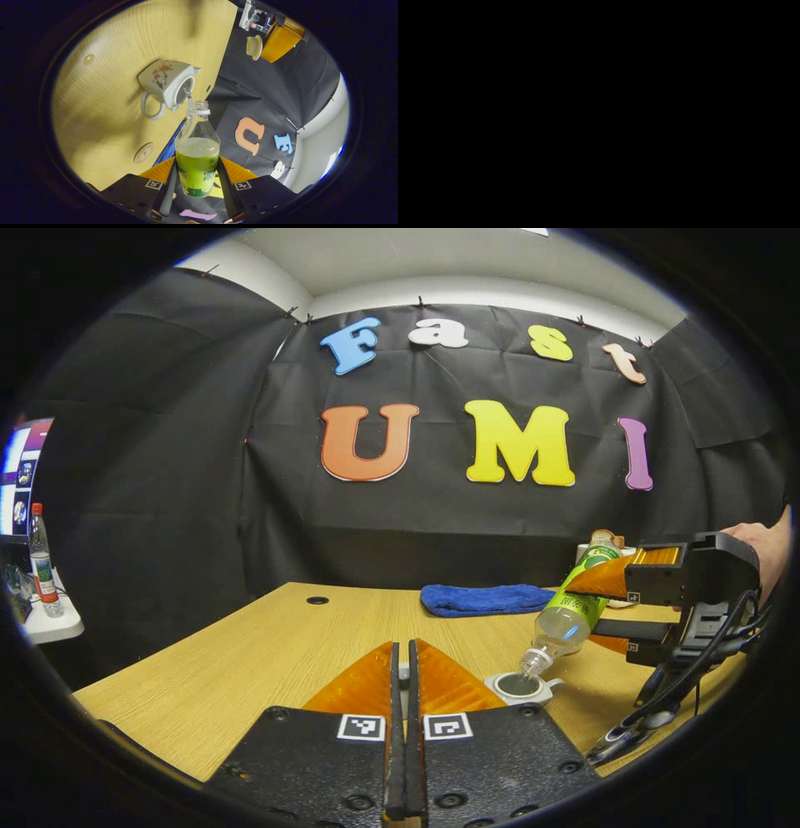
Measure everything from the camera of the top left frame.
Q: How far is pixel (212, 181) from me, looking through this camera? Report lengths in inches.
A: 4.6 in.
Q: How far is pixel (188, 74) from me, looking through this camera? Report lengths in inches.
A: 4.4 in.
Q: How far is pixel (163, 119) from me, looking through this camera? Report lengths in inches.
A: 10.5 in.
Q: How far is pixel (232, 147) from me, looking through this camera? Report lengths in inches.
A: 27.5 in.
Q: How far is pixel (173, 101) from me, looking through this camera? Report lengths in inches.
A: 4.2 in.
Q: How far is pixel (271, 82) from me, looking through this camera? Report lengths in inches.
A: 31.0 in.
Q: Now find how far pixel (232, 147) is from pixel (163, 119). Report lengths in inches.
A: 24.4 in.
